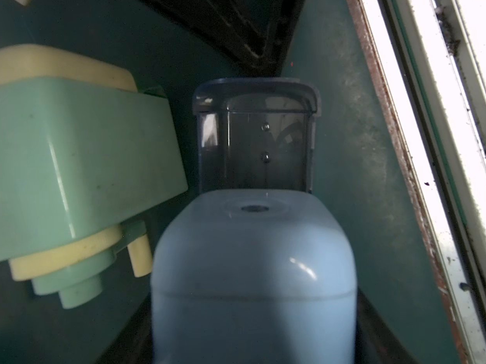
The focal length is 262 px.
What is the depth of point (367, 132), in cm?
13.0
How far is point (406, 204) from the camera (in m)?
0.127
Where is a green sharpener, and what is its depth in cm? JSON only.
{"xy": [52, 159], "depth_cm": 7.7}
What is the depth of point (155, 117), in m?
0.128
